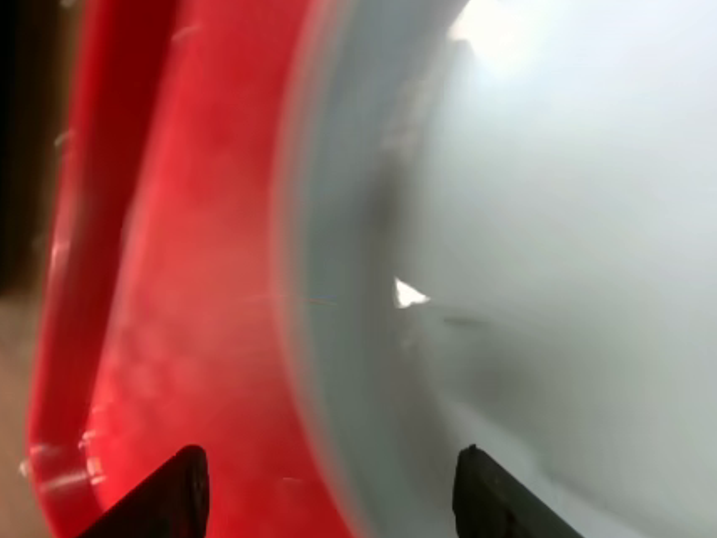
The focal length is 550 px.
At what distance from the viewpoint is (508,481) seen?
0.257 ft

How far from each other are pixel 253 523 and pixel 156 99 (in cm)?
12.2

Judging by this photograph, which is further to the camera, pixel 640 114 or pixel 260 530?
pixel 260 530

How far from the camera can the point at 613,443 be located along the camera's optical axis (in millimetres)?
98

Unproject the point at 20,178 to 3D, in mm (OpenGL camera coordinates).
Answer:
(-119, 32, -185)

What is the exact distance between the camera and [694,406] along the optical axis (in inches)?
3.55

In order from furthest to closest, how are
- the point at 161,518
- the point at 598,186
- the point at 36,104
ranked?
the point at 36,104, the point at 598,186, the point at 161,518

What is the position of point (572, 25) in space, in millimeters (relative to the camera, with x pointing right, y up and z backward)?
(34, 39, -88)

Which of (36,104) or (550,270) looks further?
(36,104)

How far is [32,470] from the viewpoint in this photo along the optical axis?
0.19 metres

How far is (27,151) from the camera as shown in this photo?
17.9 centimetres

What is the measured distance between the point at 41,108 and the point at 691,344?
0.615ft

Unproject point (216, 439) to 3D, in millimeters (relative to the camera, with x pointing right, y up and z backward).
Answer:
(-42, -50, -157)

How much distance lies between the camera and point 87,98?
0.13 m

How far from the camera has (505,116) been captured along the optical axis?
0.10 metres

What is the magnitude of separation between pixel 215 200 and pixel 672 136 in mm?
98

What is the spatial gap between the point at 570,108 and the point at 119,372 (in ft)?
0.51

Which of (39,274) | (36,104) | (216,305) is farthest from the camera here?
(39,274)

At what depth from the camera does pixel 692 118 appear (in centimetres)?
8.3

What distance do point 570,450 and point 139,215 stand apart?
12.3cm

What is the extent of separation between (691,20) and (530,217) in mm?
36

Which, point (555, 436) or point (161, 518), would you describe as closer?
point (161, 518)

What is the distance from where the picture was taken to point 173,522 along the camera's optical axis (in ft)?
0.24
